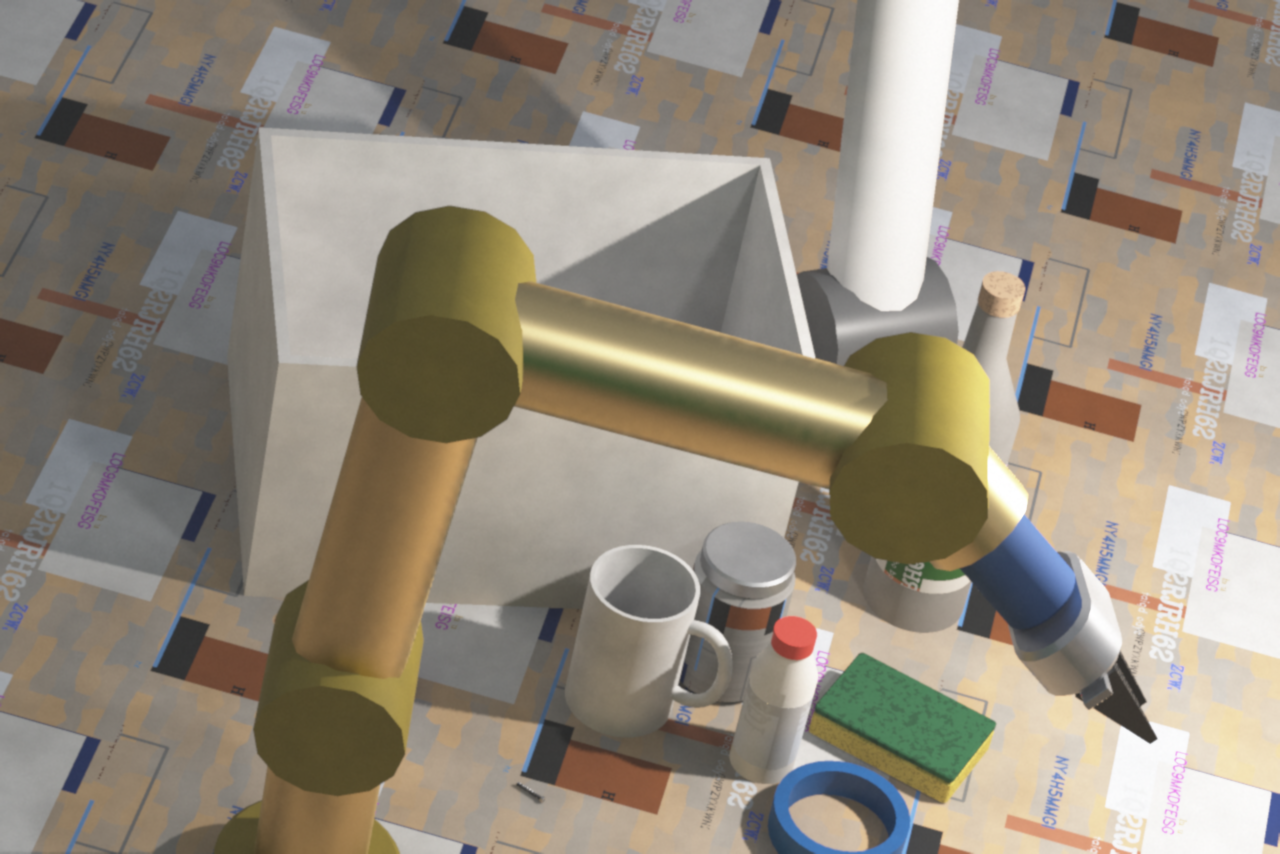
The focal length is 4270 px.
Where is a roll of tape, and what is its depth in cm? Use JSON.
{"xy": [842, 785], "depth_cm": 297.9}
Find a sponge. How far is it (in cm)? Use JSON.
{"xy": [902, 727], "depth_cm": 300.9}
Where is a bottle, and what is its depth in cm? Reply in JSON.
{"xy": [776, 703], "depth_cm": 293.1}
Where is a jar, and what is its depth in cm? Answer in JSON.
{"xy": [738, 601], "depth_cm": 296.9}
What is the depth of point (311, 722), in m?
2.654
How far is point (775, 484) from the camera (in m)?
3.025
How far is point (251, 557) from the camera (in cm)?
301.2
